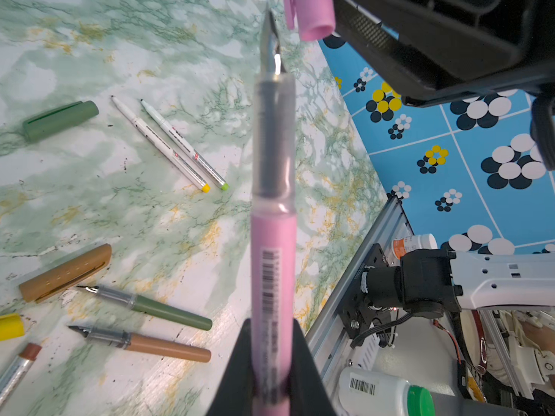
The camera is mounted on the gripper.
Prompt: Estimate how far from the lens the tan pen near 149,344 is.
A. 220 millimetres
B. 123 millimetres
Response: A

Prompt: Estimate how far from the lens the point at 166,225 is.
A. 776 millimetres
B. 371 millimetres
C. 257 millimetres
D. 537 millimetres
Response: C

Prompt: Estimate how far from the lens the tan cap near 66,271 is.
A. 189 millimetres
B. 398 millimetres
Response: A

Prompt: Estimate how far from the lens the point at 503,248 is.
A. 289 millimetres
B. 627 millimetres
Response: B

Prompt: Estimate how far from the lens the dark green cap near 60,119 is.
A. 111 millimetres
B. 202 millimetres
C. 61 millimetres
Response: B

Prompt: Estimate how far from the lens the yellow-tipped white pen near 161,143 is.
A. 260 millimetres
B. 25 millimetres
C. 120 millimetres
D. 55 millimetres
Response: A

